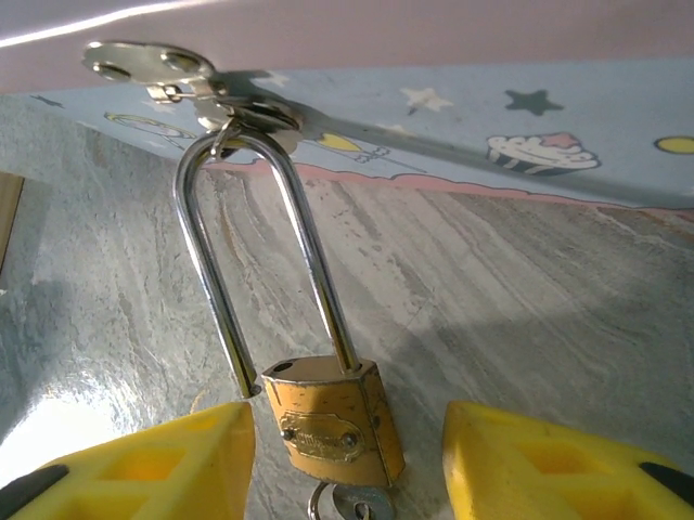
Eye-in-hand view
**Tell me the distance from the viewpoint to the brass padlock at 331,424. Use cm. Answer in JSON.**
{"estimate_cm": 8.8}

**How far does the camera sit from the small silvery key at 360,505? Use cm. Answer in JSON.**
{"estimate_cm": 10.3}

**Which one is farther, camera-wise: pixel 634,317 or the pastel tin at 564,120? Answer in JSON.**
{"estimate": "pixel 634,317"}

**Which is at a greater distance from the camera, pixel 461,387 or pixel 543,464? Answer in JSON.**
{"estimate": "pixel 461,387"}

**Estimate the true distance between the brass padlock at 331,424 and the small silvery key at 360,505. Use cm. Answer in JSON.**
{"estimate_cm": 3.0}

